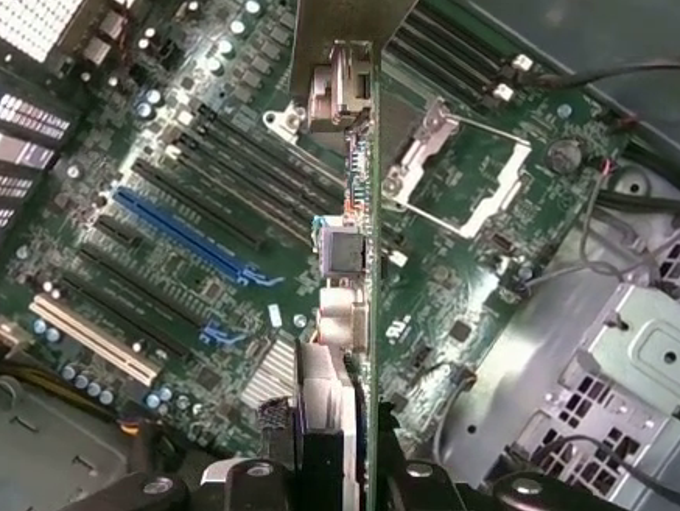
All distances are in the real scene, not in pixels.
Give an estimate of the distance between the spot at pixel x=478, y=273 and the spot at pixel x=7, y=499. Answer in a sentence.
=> My estimate is 28.0 cm.
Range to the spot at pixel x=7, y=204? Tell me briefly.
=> About 33.5 cm from the camera.
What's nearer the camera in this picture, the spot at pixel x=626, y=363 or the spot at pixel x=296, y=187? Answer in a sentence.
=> It's the spot at pixel x=626, y=363.
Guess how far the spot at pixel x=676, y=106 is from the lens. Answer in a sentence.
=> I'd estimate 34.4 cm.
